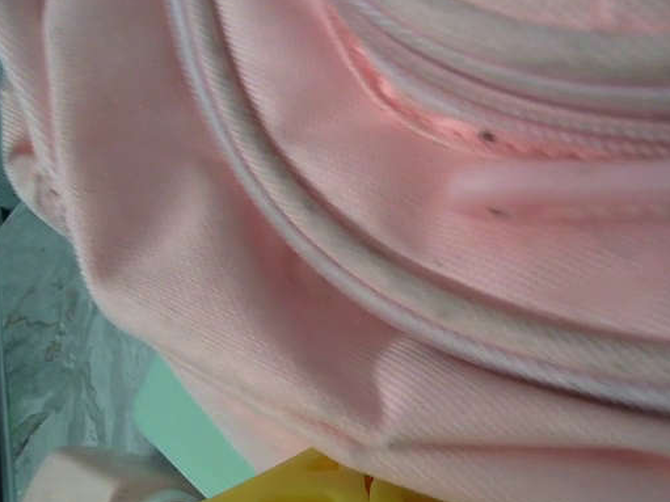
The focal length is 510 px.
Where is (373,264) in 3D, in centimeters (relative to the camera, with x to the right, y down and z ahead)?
(0.5, 0.2, 6.9)

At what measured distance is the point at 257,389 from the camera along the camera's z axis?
7.5cm

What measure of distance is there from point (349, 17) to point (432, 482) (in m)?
0.06

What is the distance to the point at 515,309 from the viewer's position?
6.4cm

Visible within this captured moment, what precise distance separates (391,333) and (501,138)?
0.03 m

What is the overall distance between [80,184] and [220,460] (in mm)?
118

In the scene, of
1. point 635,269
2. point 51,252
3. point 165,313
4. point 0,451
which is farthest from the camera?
point 51,252

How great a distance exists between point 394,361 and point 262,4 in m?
0.06

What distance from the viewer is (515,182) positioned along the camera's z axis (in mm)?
64

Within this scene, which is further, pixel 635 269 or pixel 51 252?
pixel 51 252

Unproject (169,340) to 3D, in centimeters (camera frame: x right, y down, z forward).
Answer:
(-2.6, 1.4, 8.1)

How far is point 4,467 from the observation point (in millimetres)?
346

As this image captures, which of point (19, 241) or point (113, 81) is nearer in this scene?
point (113, 81)

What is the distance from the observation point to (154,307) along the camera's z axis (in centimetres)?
8.2

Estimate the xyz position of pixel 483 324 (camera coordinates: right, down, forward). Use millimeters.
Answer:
(19, 9, 64)

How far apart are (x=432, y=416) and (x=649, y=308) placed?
0.096ft

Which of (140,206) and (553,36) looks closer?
(553,36)

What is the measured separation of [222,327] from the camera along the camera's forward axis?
0.08 meters

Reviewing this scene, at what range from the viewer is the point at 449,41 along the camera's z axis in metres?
0.07

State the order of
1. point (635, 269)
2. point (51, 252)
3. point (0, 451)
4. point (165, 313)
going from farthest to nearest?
point (51, 252) > point (0, 451) > point (165, 313) > point (635, 269)

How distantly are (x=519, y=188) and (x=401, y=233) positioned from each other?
0.053ft

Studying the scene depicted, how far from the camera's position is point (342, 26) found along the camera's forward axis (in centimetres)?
7.3

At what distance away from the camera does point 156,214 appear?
87mm
